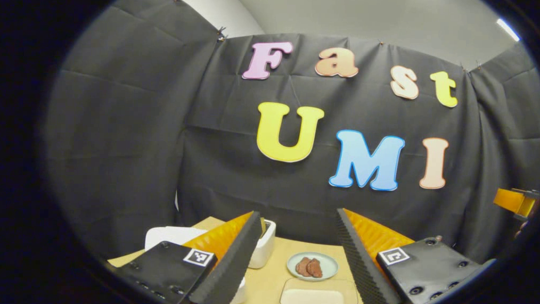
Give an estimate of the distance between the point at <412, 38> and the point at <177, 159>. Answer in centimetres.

312.1 centimetres

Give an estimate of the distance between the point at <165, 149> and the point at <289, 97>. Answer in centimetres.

85.2 centimetres

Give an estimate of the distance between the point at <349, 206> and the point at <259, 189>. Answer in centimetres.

49.9 centimetres

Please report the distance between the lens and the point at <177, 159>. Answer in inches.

41.1 inches

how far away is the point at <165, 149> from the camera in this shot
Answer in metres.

0.945 metres

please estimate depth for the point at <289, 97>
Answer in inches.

35.5 inches

